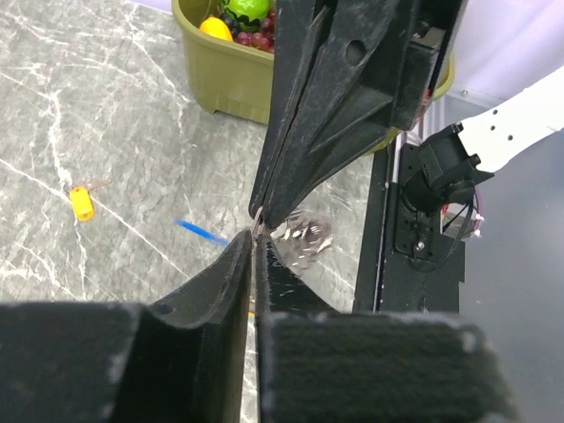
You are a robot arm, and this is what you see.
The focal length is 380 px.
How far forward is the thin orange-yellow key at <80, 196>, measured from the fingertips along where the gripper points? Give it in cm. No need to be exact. 23 centimetres
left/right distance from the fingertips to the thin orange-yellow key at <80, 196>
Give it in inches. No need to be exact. Left: 10 inches
